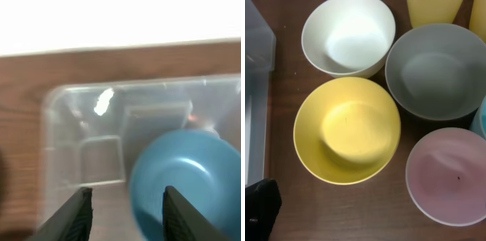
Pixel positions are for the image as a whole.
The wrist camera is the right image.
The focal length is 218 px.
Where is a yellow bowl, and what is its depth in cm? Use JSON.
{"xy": [347, 129], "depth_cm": 27.8}
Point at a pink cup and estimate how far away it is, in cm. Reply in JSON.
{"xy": [454, 176], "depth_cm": 24.6}
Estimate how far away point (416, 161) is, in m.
0.195
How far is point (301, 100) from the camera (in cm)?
30.1
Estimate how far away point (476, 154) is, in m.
0.200
